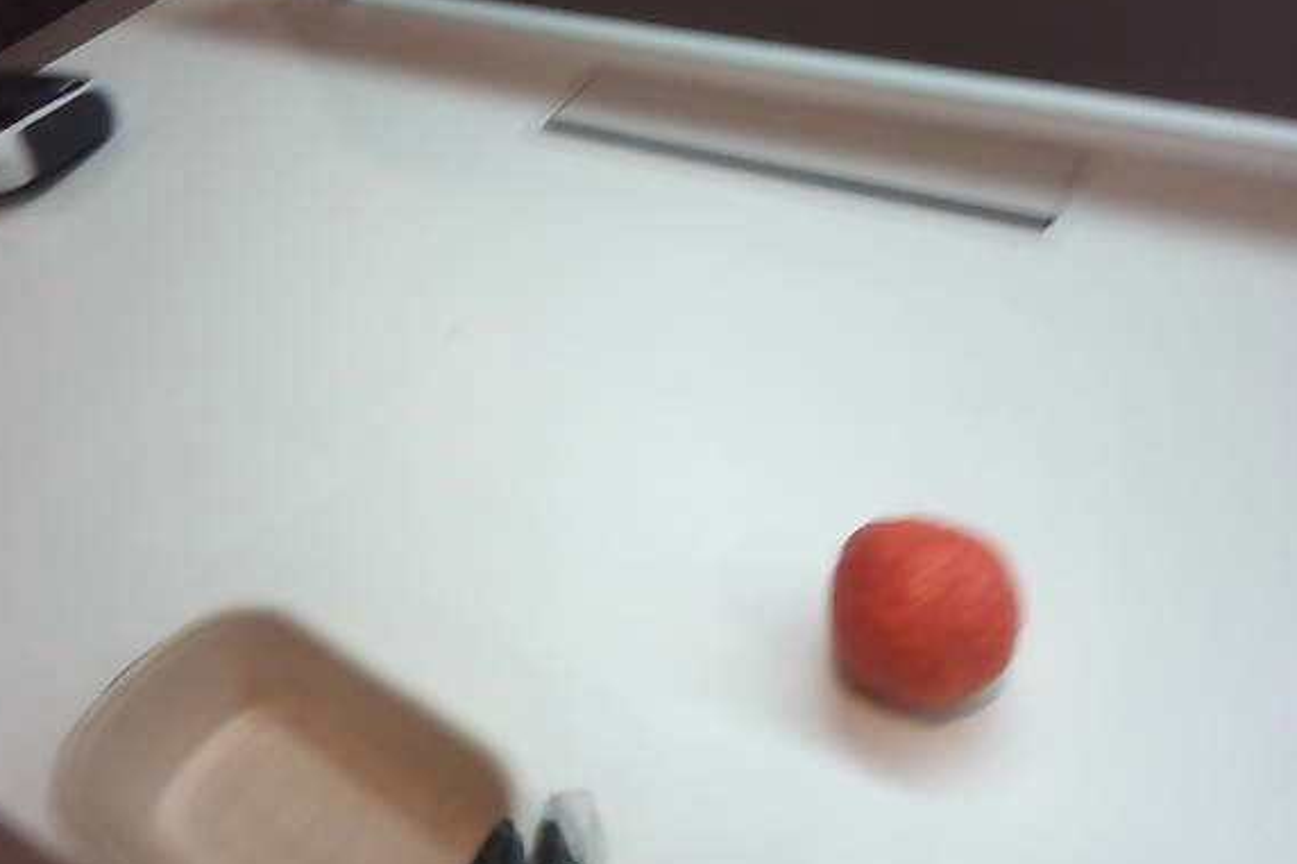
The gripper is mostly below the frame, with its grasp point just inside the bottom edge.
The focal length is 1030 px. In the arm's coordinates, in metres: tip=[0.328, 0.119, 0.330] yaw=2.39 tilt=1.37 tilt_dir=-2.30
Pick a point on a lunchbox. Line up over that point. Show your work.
Lunchbox: pixel (268, 794)
Where the gripper would land: below the image
Offset right in the image ≈ -0.179 m
Offset up in the image ≈ 0.165 m
Image right, in the arm's axes = (cos(yaw), sin(yaw)) = (cos(2.39), sin(2.39)) = (-0.731, 0.683)
Image up, in the arm's axes = (-sin(yaw), cos(yaw)) = (-0.683, -0.731)
Move = offset right × image right + offset up × image up = -0.179 × (-0.731, 0.683) + 0.165 × (-0.683, -0.731) = (0.018, -0.243) m
Goal = tip + move = (0.328, 0.119) + (0.018, -0.243) = (0.346, -0.124) m
Distance to move = √(0.018² + (-0.243)²) = 0.244 m
Lined up before moving (within 0.02 m)? 0.244 ≥ 0.02, so no
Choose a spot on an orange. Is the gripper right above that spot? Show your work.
Orange: pixel (926, 613)
Where the gripper would land: below the image
Offset right in the image ≈ 0.089 m
Offset up in the image ≈ 0.194 m
Image right, in the arm's axes = (cos(yaw), sin(yaw)) = (cos(2.39), sin(2.39)) = (-0.731, 0.683)
Image up, in the arm's axes = (-sin(yaw), cos(yaw)) = (-0.683, -0.731)
Move = offset right × image right + offset up × image up = 0.089 × (-0.731, 0.683) + 0.194 × (-0.683, -0.731) = (-0.198, -0.081) m
Goal = tip + move = (0.328, 0.119) + (-0.198, -0.081) = (0.130, 0.038) m
Distance to move = √((-0.198)² + (-0.081)²) = 0.214 m
Lined up (within 0.02 m)? 0.214 ≥ 0.02, so no
